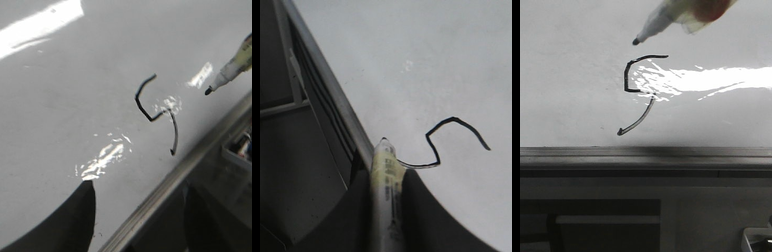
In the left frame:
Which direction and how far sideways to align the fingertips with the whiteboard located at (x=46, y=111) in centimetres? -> Should be 9.3 centimetres left.
